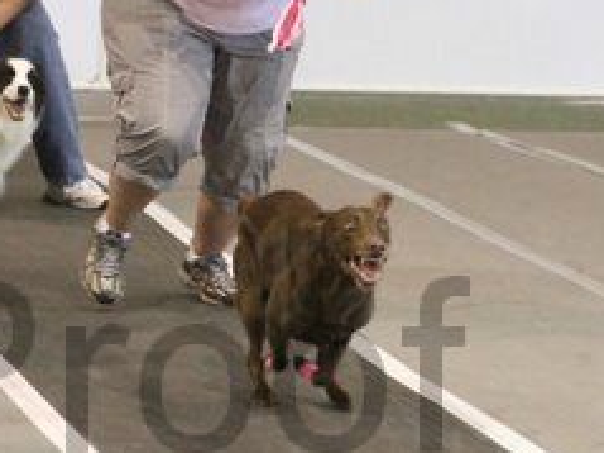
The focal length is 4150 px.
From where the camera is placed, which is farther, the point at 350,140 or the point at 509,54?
the point at 509,54

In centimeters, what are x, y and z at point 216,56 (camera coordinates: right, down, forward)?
(-23, -45, 1106)

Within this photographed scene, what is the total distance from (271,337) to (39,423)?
1.97 ft

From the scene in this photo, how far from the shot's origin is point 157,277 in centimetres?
1213

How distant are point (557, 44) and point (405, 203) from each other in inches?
243

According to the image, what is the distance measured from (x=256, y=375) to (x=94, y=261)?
1806 mm

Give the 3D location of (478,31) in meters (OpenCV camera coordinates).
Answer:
(0.88, -0.97, 20.65)

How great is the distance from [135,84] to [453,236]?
2.94m

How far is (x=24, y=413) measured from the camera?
9458 millimetres

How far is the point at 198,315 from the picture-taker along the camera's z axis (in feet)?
37.0

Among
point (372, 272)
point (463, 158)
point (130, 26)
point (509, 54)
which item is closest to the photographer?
point (372, 272)

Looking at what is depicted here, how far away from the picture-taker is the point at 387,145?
680 inches

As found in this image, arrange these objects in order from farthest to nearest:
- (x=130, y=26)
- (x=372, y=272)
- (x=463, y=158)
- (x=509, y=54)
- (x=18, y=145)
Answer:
(x=509, y=54), (x=463, y=158), (x=18, y=145), (x=130, y=26), (x=372, y=272)

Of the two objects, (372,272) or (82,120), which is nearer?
(372,272)

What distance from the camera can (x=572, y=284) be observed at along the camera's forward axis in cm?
1237

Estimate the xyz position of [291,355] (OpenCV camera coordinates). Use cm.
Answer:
(-3, 32, 1032)

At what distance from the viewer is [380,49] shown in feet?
67.1

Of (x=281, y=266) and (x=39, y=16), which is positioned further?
(x=39, y=16)

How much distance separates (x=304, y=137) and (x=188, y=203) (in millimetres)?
3307

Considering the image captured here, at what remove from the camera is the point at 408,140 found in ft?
57.8

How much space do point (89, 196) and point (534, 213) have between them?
5.10ft

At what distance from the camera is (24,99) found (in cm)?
1376

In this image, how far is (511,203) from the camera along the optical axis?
48.6ft
